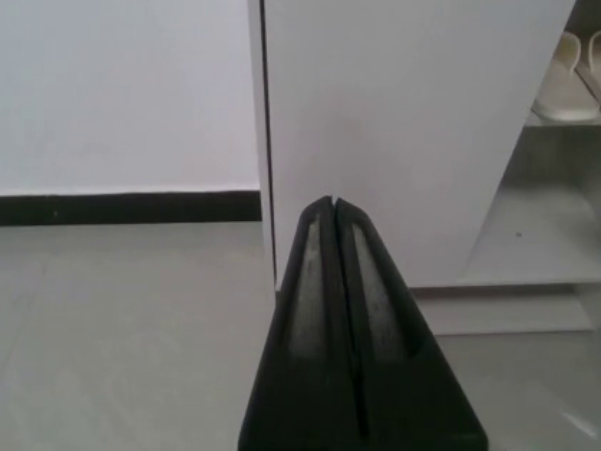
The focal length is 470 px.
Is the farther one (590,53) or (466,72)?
(590,53)

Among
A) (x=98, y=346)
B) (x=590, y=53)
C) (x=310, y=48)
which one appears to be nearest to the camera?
(x=310, y=48)

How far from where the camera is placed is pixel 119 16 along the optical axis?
55.5 centimetres

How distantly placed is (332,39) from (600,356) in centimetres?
60.2

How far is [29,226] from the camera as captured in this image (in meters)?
0.75

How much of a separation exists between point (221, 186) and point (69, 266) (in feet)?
0.87

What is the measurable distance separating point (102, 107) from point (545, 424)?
722 mm

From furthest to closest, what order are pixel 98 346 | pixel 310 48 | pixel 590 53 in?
pixel 98 346
pixel 590 53
pixel 310 48

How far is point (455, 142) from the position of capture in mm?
411

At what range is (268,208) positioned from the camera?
1.470 feet

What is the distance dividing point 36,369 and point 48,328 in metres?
0.06

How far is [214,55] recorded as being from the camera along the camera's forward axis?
591 millimetres

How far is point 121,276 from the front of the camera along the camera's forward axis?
698 mm

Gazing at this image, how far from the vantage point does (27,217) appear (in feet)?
2.40

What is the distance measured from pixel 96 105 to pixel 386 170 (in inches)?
16.73

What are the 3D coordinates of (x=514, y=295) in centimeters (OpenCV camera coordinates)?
(31.9, 10.5, 69.5)

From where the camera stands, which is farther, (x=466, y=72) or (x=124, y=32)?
(x=124, y=32)

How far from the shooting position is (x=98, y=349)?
62.8cm

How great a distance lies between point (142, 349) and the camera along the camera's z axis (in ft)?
2.07

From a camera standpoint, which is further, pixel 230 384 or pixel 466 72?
pixel 230 384

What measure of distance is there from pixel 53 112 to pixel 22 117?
0.148 feet

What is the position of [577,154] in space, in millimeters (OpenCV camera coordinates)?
(398, -102, 670)

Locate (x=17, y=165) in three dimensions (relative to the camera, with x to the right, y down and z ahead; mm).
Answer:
(-424, -89, 683)
